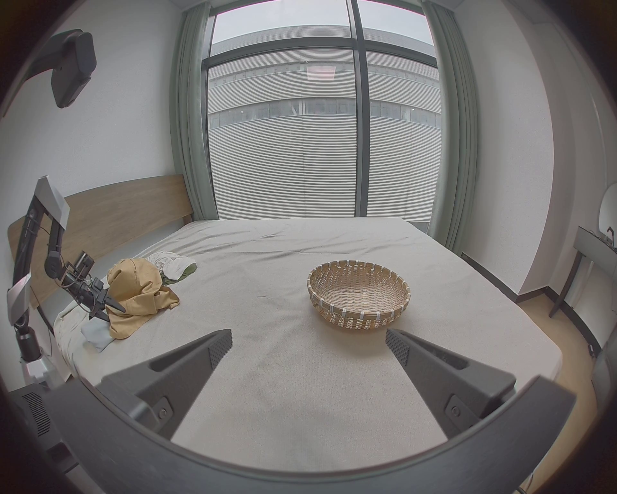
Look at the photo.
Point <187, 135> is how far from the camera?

1.08 m

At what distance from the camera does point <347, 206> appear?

1.48 m

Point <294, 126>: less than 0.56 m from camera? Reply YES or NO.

NO

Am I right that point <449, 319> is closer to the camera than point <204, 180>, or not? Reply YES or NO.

YES

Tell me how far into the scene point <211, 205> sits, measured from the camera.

1.39 m

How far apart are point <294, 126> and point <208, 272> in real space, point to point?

1.31 m

